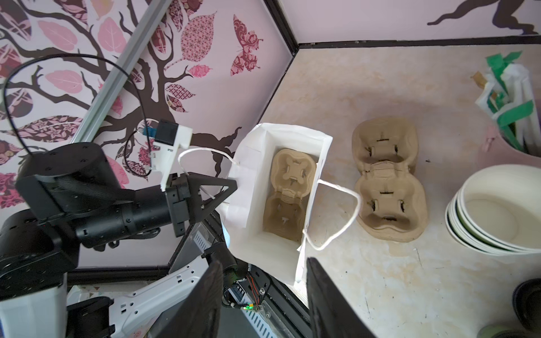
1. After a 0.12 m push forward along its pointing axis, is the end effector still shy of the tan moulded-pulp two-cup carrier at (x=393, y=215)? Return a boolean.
True
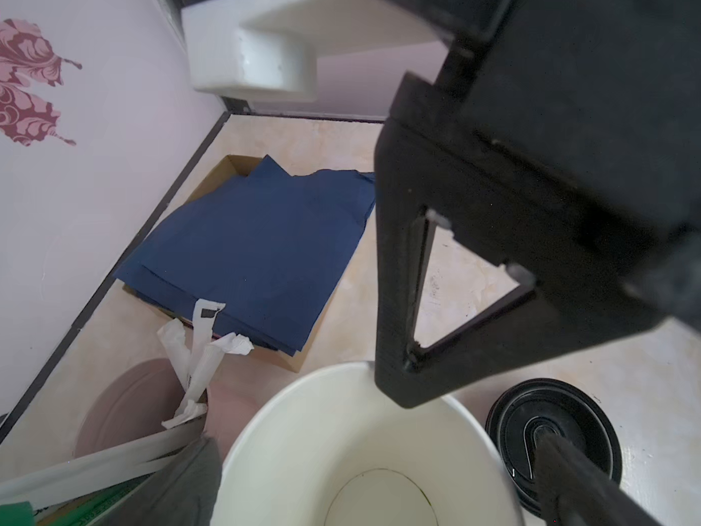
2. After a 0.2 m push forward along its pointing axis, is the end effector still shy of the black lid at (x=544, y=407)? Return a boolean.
False
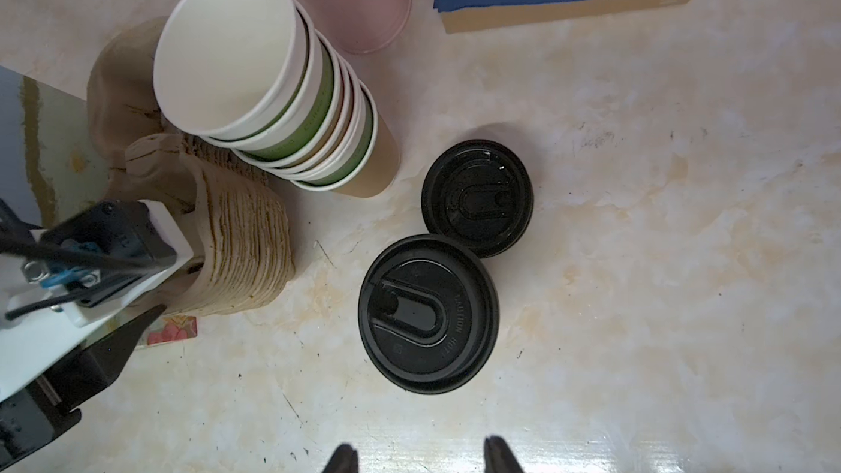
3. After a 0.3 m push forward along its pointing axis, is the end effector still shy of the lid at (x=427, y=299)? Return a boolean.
False
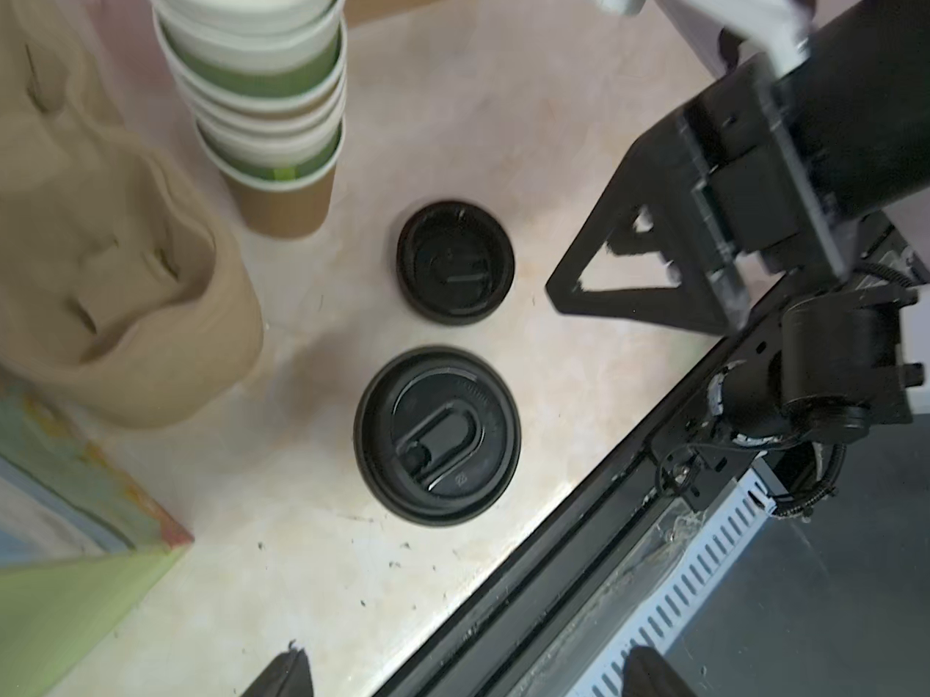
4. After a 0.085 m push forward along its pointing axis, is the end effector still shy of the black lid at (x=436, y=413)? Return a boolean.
True
